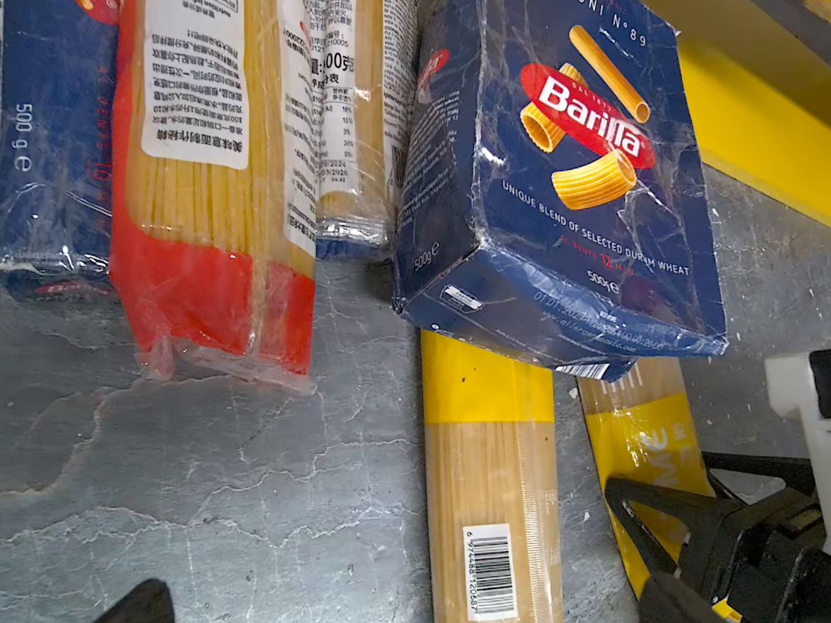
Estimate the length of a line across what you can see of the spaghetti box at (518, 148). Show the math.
True span ≈ 15.6 cm
Endpoints: (411, 135), (701, 172)
Span in pixels = √((701 - 411)² + (172 - 135)²) = 292 px
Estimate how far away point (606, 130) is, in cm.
23.7
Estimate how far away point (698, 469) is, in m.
0.296
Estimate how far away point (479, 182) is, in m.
0.186
